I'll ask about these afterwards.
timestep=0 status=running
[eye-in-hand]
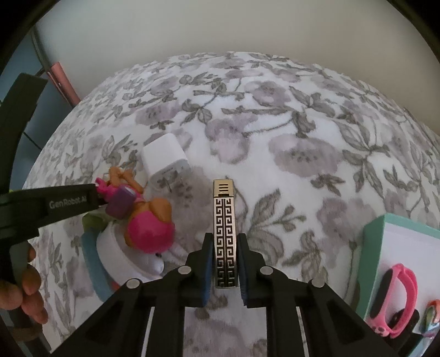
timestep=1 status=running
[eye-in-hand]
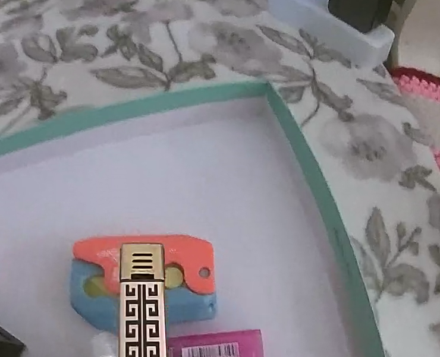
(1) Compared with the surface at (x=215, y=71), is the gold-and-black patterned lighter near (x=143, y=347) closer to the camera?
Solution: Yep
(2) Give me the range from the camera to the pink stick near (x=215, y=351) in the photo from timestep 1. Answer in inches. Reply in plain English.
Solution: Roughly 6 inches.
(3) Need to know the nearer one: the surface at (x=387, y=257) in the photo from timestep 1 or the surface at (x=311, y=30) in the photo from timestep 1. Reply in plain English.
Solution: The surface at (x=387, y=257) in the photo from timestep 1.
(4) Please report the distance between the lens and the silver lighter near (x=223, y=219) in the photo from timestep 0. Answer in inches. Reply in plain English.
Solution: It's 5 inches away.
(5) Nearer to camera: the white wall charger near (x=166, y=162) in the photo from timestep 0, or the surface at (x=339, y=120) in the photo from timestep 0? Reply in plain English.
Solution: It's the white wall charger near (x=166, y=162) in the photo from timestep 0.
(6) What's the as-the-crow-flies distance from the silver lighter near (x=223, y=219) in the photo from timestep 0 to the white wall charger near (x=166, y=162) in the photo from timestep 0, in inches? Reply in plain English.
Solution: Roughly 3 inches.
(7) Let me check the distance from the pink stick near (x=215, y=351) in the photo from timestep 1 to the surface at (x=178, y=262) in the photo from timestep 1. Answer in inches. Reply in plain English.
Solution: Around 2 inches, point to point.
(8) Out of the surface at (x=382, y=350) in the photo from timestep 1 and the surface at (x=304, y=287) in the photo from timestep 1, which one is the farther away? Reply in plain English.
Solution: The surface at (x=304, y=287) in the photo from timestep 1 is the farther one.
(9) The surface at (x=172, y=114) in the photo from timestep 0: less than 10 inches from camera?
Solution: Yep
